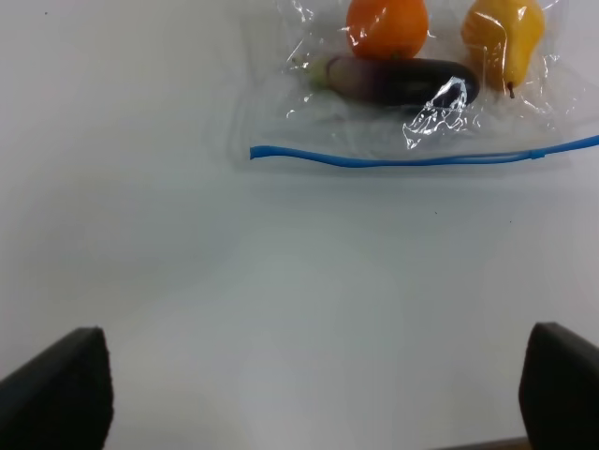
Operator: What's the 3D distance the spot at [284, 226] to the bag at [373, 130]? Round it. Don't use digits.
Robot: Fourteen centimetres.
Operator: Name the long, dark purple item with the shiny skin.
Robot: An eggplant.
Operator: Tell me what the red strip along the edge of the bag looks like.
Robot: The strip is blue, not red.
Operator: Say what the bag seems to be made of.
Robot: It seems to be made of clear plastic.
Operator: Determine whether the spot at [440, 365] is positioned farther from the camera than the spot at [260, 148]. Answer yes or no.
Robot: No.
Operator: Ranking the spot at [486, 361] and the bag at [373, 130] by distance from the camera, which comes out farther?
Robot: The bag at [373, 130].
Operator: Give me the difference in range between the spot at [513, 108] and the spot at [458, 242], the first being farther. Round it. Don't use digits.
Robot: Ten centimetres.
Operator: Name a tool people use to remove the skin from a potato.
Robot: A vegetable peeler.
